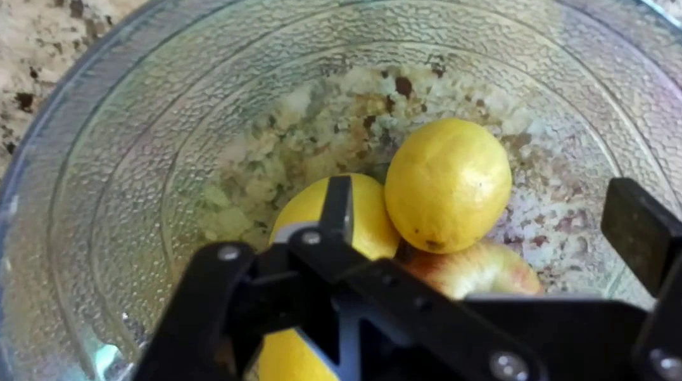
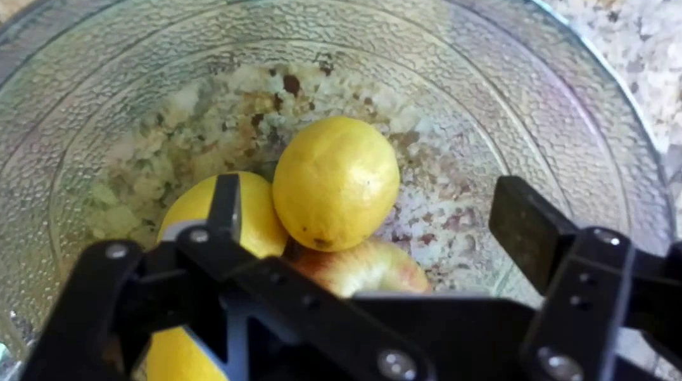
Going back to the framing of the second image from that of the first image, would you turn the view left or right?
right
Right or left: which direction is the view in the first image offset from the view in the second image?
left
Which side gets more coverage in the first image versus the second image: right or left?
left
